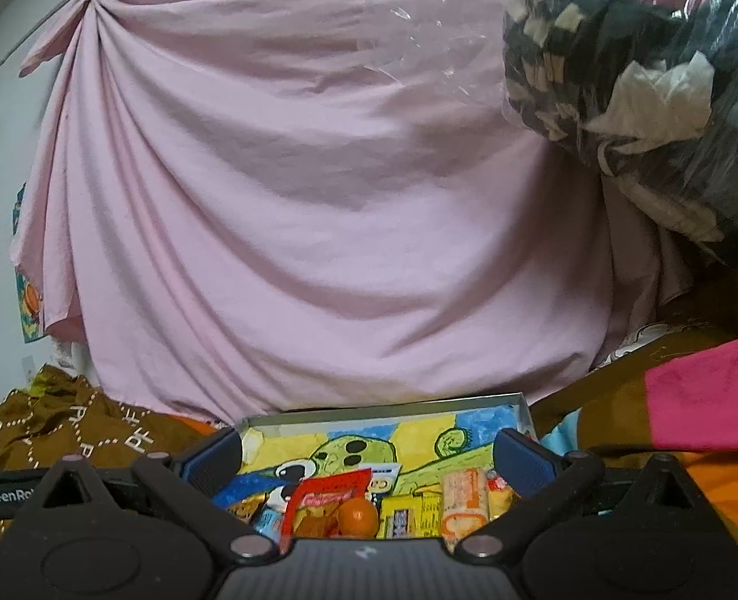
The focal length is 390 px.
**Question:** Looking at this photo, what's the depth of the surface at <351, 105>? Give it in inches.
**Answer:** approx. 19 in

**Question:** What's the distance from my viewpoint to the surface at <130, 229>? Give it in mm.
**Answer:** approx. 477 mm

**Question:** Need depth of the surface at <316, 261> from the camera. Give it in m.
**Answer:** approx. 0.47 m

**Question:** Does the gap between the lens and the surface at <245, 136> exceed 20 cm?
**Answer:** yes

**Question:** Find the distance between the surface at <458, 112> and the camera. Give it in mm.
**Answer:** approx. 442 mm

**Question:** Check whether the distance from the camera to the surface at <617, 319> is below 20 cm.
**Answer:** no

